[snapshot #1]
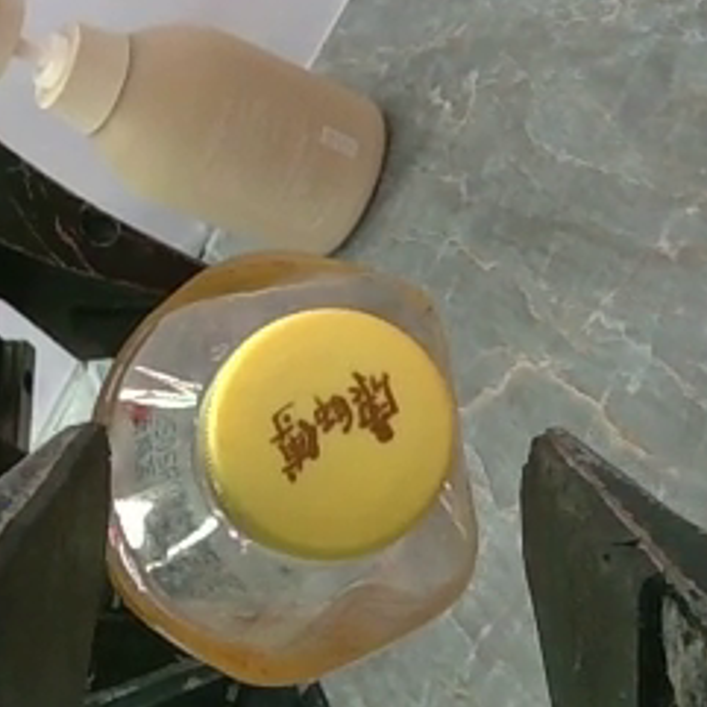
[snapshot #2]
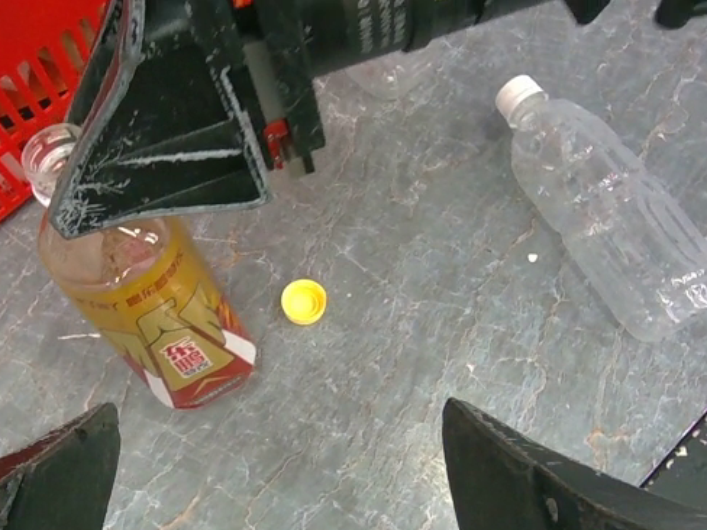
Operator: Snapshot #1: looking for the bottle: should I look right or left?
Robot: left
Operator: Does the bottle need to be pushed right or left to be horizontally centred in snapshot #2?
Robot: left
